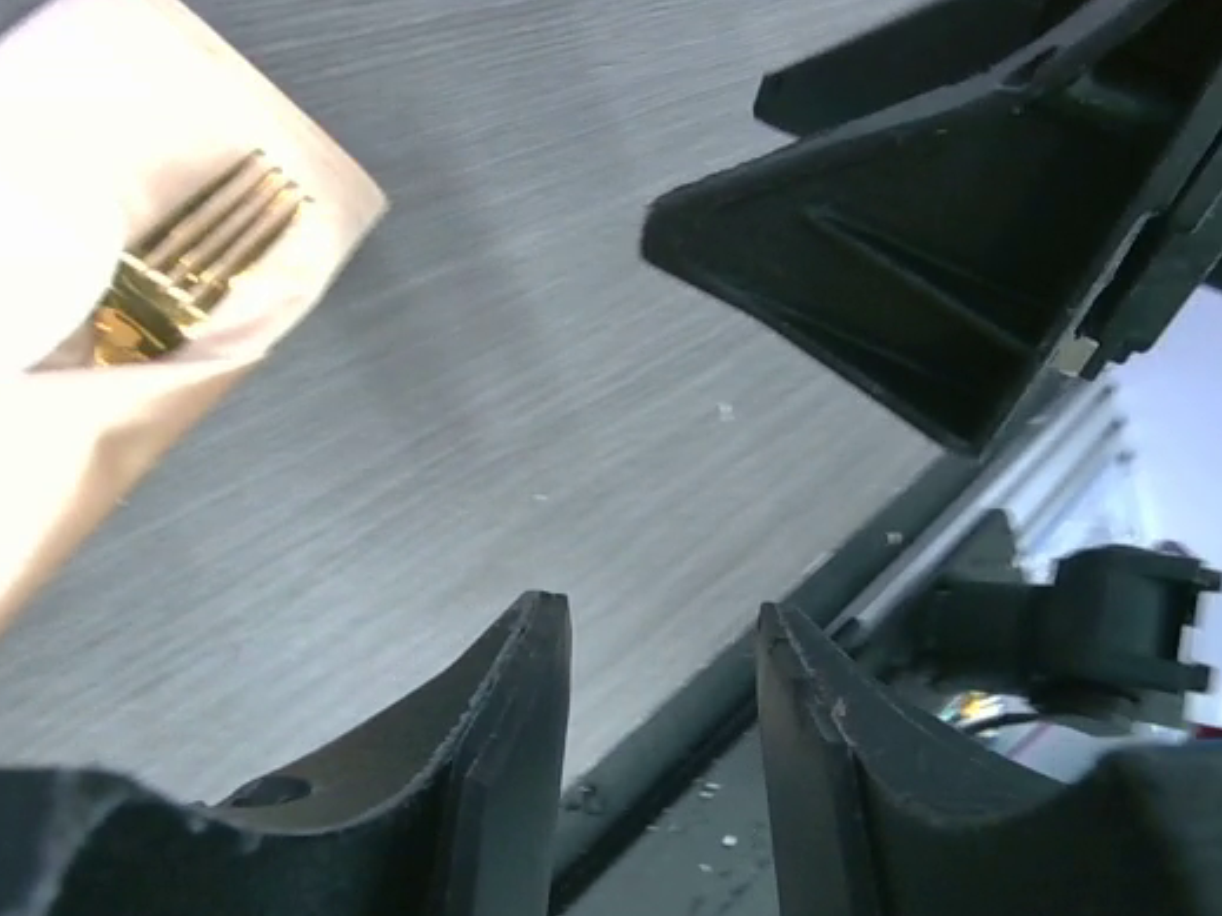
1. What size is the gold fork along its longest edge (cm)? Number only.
7.6
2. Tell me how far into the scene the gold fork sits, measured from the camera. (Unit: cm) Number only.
26.0
